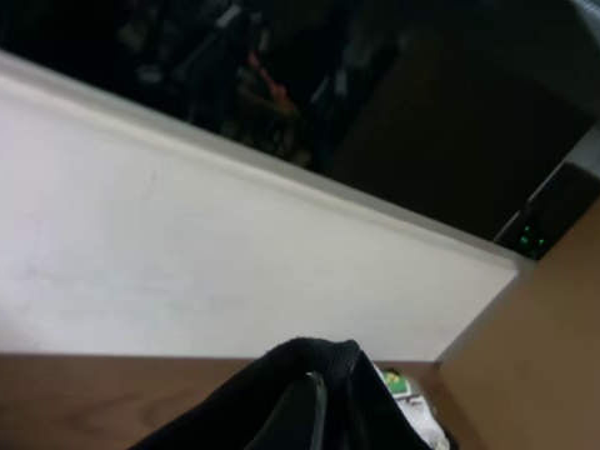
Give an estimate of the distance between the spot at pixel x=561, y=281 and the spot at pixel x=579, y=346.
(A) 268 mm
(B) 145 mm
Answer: B
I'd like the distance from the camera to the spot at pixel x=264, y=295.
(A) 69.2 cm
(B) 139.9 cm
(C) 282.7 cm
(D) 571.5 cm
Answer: A
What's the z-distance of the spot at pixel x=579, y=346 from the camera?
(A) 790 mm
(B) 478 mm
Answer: A
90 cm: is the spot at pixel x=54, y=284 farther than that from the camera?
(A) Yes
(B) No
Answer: B
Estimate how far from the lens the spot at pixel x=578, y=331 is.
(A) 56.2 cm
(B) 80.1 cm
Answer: B
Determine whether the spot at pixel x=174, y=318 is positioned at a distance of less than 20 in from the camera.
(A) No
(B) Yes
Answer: A
